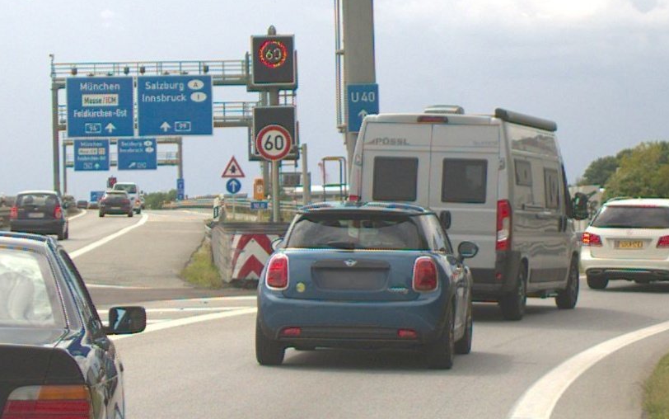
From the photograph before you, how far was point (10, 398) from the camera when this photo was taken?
9675 millimetres

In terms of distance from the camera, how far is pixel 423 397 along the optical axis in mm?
21209

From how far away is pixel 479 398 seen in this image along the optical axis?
21.2 m

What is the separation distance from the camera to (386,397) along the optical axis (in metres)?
21.1

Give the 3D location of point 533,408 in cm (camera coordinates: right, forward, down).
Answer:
(142, 2027, 141)

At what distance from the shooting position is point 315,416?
751 inches

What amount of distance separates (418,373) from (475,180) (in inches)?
470

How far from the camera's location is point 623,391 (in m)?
21.9

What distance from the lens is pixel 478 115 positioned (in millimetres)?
34095

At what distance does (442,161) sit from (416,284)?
10042 mm

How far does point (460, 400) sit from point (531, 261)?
13074 mm

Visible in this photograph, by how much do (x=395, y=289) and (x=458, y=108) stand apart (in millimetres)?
10879

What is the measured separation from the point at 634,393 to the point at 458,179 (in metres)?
12.2

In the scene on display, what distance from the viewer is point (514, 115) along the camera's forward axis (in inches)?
1340

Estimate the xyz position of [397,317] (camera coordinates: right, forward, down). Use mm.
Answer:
(538, 24074, 913)

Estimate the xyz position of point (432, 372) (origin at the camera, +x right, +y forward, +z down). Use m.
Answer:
(0.84, 24.15, 1.37)

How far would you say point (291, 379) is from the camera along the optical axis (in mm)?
22557
